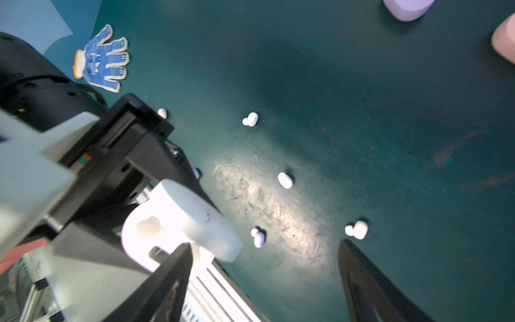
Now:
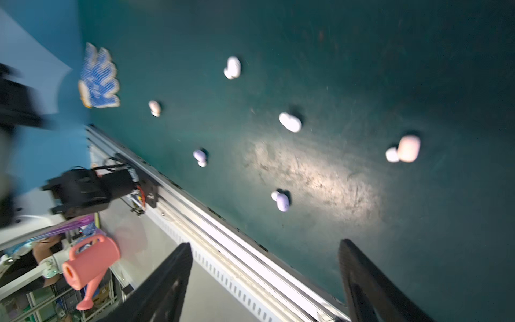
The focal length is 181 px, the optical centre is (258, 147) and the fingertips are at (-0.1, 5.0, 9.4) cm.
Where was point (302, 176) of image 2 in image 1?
[281, 223]
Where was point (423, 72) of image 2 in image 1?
[379, 183]
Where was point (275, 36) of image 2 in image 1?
[291, 113]
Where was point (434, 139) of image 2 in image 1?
[376, 229]
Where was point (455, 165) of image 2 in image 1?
[384, 249]
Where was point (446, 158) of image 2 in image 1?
[380, 243]
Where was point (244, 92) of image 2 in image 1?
[254, 140]
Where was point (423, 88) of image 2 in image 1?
[377, 193]
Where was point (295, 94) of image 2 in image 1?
[294, 160]
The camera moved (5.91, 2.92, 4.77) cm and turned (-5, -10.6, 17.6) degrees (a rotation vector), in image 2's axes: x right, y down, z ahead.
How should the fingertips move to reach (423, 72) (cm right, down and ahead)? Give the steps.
In image 1: (379, 183)
Lens distortion: small, but non-square pixels can throw off triangulation
Depth ~ 15.3 cm
Right of the camera ~ 14.0 cm
Down from the camera ~ -6.0 cm
Offset = (right, down, depth) - fingertips = (14.0, -6.0, 15.3) - (-0.1, 5.0, 9.4) = (14.1, -11.0, 5.9) cm
Would closing now pinch that exact spot? no
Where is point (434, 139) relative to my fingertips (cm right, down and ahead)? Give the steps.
In image 1: (376, 229)
Lens distortion: small, but non-square pixels can throw off triangulation
Depth ~ 15.7 cm
Right of the camera = (x - centre x) * depth / focal length = (434 - 258) * 15.7 / 181 = 15.3 cm
Down from the camera = (y - centre y) * depth / focal length = (139 - 147) * 15.7 / 181 = -0.7 cm
Offset = (right, down, depth) - fingertips = (15.3, -0.7, 15.7) - (-0.1, 5.0, 9.4) = (15.4, -5.7, 6.3) cm
Would closing now pinch that exact spot? no
